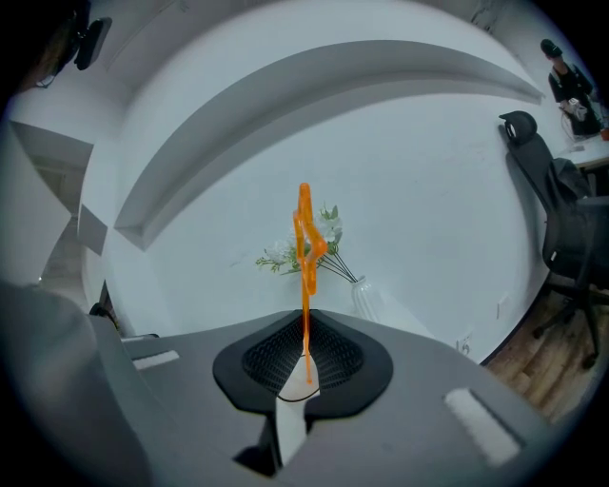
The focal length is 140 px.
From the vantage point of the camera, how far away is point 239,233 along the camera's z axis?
1.403 ft

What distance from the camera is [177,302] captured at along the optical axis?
0.491 metres

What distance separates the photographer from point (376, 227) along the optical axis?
366mm

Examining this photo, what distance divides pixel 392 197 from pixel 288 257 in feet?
1.066

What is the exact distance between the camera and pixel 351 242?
37.7 centimetres

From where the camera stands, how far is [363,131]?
1.174 feet

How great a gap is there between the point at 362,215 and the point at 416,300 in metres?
0.307

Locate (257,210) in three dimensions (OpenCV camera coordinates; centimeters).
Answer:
(-14.5, -9.2, 41.6)

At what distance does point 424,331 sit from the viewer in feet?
1.065

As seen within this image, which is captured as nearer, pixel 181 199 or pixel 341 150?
pixel 341 150

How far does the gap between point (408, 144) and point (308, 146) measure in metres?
0.314

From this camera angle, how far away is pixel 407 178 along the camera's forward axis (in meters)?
0.346

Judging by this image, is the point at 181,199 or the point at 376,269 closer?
the point at 376,269

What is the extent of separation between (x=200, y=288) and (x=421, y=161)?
2.874 ft

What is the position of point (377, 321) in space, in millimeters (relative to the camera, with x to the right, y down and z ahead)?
(156, 175, 271)

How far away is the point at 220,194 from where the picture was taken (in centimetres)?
43.3
